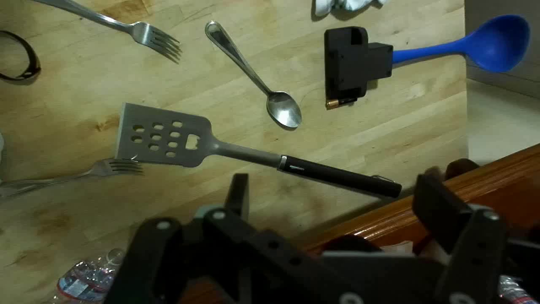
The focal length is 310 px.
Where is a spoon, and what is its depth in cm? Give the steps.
Location: (284, 109)
Endpoints: (205, 30), (299, 125)
Size in pixels = √((299 - 205)² + (125 - 30)²) = 134 px
Real size ≈ 19.0 cm
Depth = focal length × real size / size in pixels = 310 × 19.0 / 134 = 44.0 cm
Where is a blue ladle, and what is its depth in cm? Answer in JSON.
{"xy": [498, 44], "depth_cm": 46.5}
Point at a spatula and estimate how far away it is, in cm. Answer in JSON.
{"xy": [337, 174], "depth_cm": 54.2}
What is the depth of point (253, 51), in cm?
44.3
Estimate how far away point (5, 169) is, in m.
0.445
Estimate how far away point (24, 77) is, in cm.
40.0
